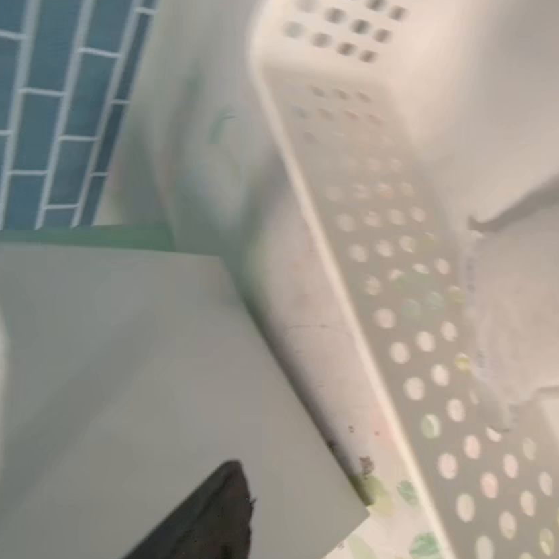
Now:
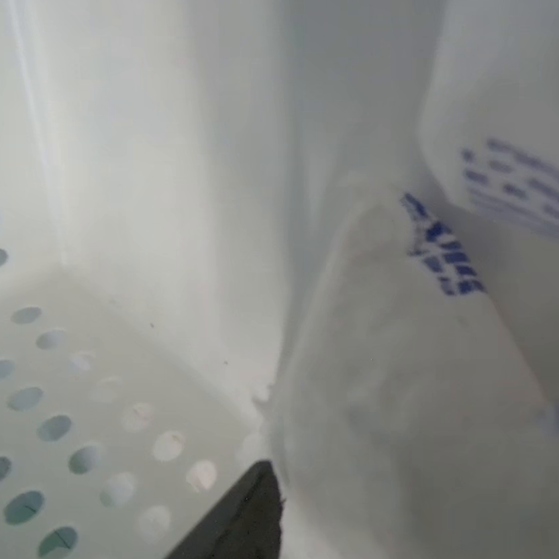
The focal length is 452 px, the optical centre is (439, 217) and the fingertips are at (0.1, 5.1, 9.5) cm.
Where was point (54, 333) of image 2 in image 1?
[376, 117]
